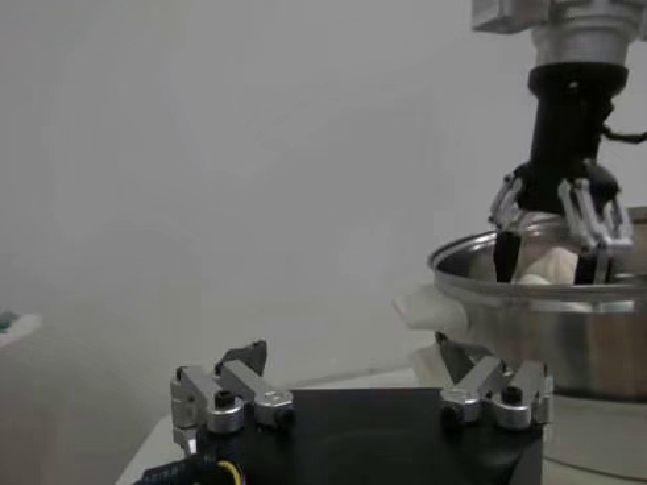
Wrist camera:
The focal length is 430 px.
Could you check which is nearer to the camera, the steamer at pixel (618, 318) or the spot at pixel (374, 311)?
The steamer at pixel (618, 318).
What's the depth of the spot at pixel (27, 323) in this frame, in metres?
0.572 metres.
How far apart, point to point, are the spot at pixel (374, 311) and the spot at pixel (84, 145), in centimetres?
50.9 centimetres.
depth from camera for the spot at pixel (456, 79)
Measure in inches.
25.0 inches.
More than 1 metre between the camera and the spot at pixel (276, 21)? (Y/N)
N.
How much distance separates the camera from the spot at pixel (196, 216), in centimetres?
66.7 centimetres.
